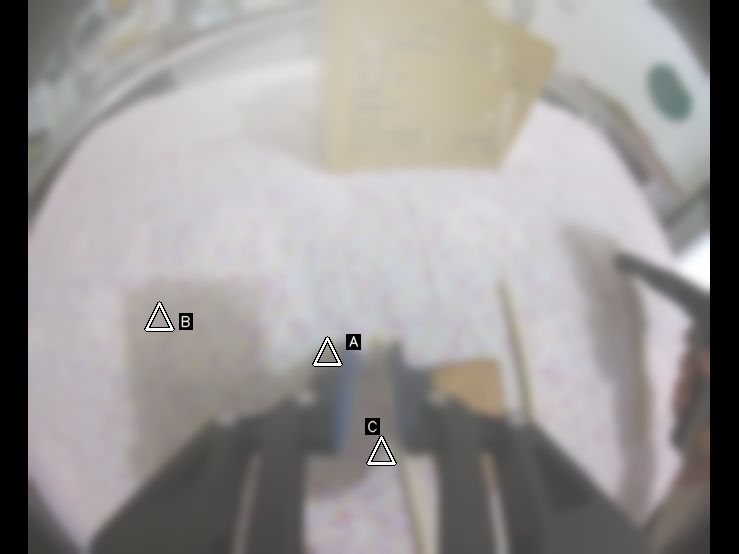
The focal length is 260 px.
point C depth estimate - 109 mm
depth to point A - 126 mm
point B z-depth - 117 mm
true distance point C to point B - 144 mm
